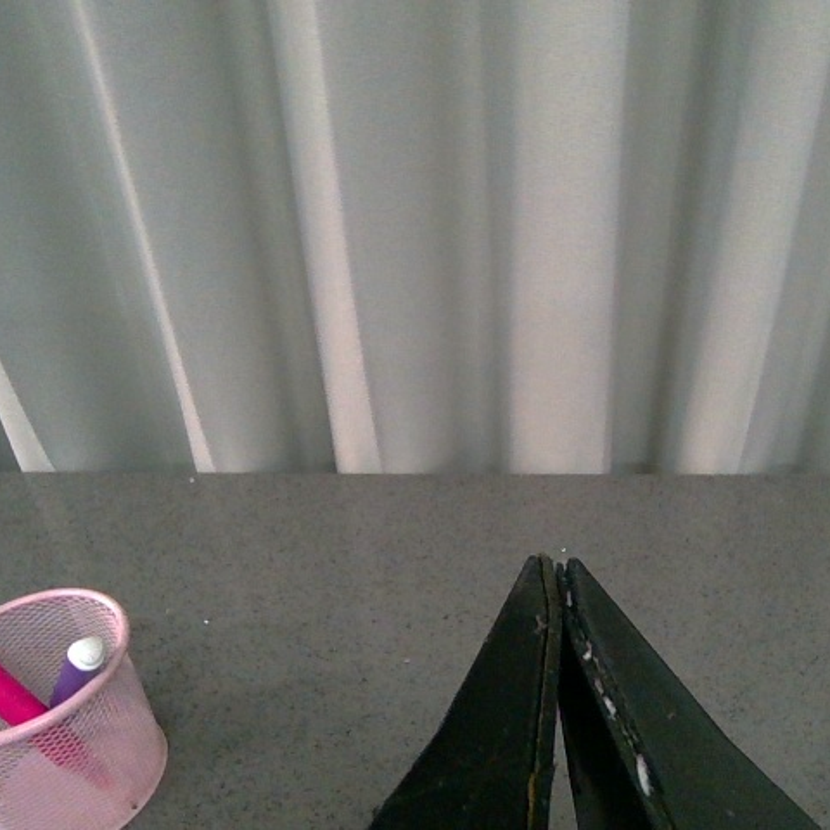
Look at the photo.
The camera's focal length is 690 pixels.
Please say distance from gripper finger tip until the purple pen at (83, 661). In mm, please. Roughly is fine. 276 mm, roughly.
